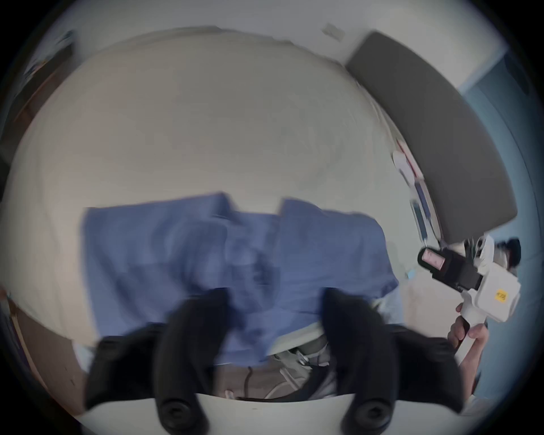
Can you tell me whether the spot at column 391, row 181 or the spot at column 379, row 218 is closer to the camera?
1. the spot at column 391, row 181 2. the spot at column 379, row 218
-> 2.
Is the spot at column 395, row 172 out past 70 centimetres from the camera?
1. No 2. Yes
-> 1.
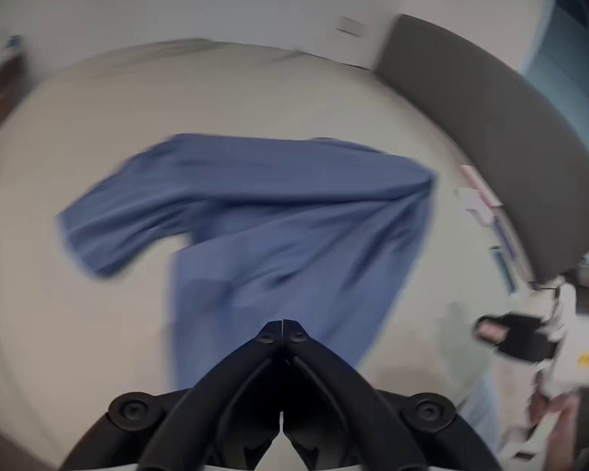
Can you tell me whether the spot at column 217, row 402 or the spot at column 310, row 355 is closer to the camera?
1. the spot at column 217, row 402 2. the spot at column 310, row 355
-> 1.
Is the spot at column 254, row 370 out past 4 centimetres from the camera?
1. Yes 2. No
-> 1.
